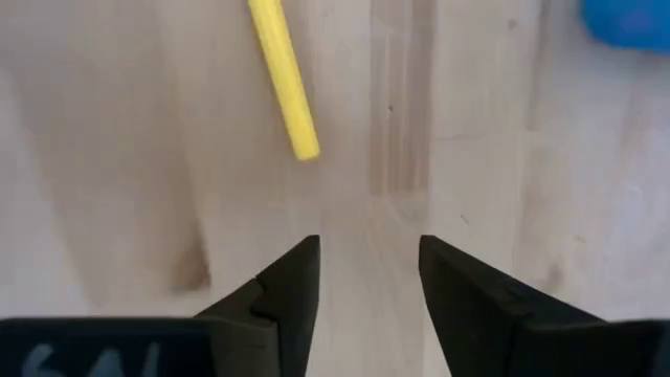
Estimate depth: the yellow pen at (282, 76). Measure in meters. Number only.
0.107
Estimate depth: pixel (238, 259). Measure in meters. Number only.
0.129
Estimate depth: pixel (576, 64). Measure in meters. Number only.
0.135
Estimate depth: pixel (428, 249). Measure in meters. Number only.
0.096
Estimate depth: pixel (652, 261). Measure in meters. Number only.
0.194
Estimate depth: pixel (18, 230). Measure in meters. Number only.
0.107
